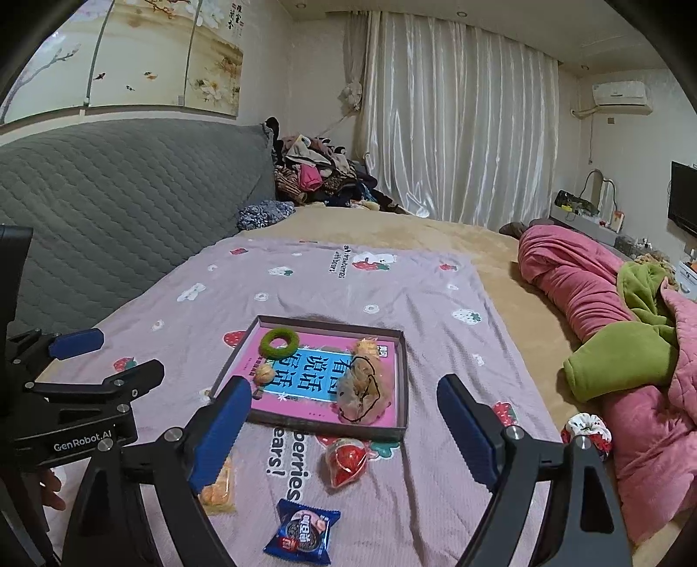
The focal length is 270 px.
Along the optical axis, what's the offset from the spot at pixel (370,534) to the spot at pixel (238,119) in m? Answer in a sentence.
The front-to-back separation from the spot at pixel (370,534) back to the spot at pixel (238,119) is 1.21 metres.
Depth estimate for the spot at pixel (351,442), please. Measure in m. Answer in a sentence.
In camera coordinates, the spot at pixel (351,442) has a depth of 0.30 metres.
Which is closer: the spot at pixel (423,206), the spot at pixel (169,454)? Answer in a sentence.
Measured from the camera, the closer of the spot at pixel (423,206) and the spot at pixel (169,454) is the spot at pixel (169,454).
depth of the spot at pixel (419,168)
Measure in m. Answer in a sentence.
The z-distance from the camera to the spot at pixel (419,168) is 2.24 metres.
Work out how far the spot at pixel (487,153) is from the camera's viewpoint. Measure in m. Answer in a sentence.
The camera sees the spot at pixel (487,153) at a depth of 2.11 metres.
